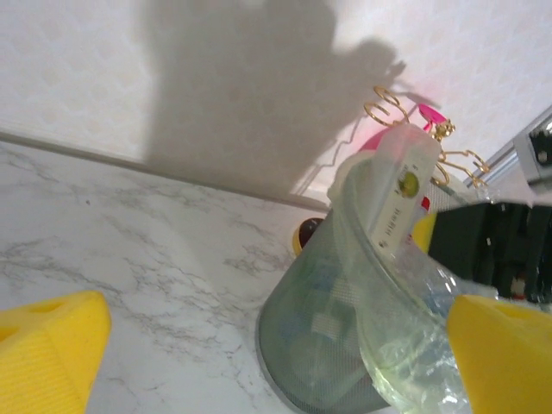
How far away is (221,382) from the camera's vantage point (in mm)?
433

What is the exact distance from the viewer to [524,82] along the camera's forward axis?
0.633 m

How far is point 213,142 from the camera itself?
2.014 feet

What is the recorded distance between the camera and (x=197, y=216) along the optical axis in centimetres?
60.0

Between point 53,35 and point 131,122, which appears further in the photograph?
point 131,122

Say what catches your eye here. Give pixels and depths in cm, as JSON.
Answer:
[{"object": "pink-and-gold ornament", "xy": [430, 114], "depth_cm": 59.5}]

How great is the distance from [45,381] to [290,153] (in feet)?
2.018

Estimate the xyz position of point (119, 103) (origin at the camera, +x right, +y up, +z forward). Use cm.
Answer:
(-24.3, 16.0, 52.4)

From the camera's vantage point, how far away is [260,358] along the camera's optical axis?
0.471 meters

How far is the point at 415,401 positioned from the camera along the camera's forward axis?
29.7cm

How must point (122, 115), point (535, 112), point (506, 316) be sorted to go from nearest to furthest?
point (506, 316)
point (122, 115)
point (535, 112)

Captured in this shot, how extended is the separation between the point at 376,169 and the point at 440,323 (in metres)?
0.162

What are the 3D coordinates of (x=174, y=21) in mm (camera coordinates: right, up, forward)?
(-134, 247, 448)

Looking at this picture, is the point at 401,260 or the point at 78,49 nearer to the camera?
the point at 401,260

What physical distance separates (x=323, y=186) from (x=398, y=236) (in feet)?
1.419

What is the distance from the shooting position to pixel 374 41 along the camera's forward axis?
51.9 cm

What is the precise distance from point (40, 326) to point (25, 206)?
492mm

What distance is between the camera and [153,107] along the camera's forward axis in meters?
0.539
